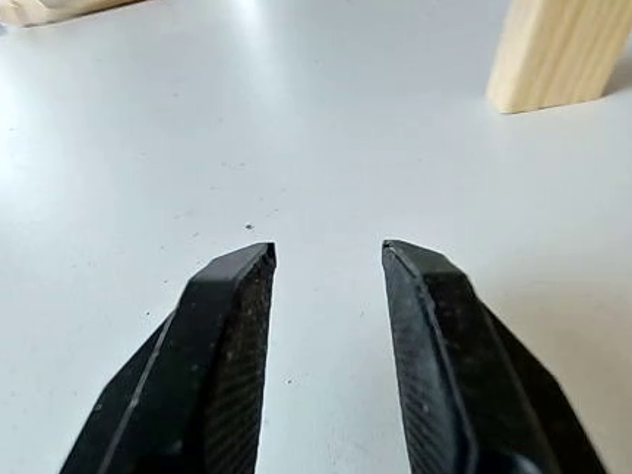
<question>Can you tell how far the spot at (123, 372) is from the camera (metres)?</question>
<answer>0.064 m</answer>
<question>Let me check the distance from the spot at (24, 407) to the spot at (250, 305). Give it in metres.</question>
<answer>0.087 m</answer>
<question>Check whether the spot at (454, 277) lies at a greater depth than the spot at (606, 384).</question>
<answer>no</answer>
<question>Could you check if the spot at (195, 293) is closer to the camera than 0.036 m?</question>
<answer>no</answer>
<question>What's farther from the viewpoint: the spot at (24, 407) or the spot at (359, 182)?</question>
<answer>the spot at (359, 182)</answer>
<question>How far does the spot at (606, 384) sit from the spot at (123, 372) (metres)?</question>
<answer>0.095 m</answer>
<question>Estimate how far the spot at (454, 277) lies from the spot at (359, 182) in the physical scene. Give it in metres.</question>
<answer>0.104 m</answer>
